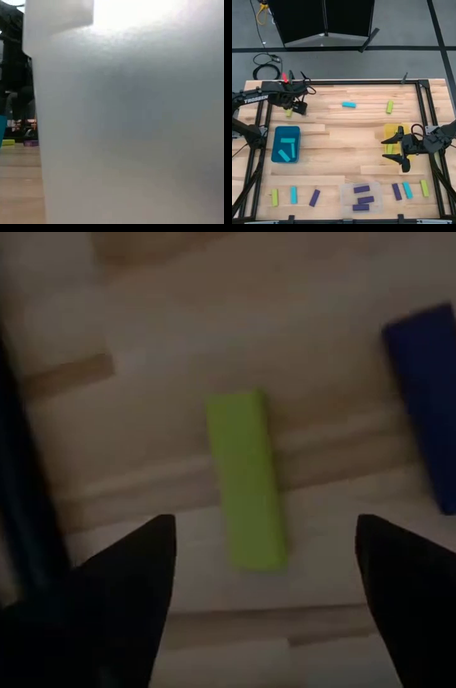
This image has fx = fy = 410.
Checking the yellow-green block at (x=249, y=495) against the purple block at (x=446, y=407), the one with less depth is the purple block.
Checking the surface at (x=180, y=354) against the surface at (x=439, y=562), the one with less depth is the surface at (x=439, y=562).
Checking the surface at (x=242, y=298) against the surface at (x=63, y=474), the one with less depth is the surface at (x=242, y=298).
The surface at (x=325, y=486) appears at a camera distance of 6.8in.
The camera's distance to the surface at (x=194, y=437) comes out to 7.3in.
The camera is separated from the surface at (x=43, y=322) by 7.8in.
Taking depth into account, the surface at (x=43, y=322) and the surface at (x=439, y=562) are 7.8in apart.
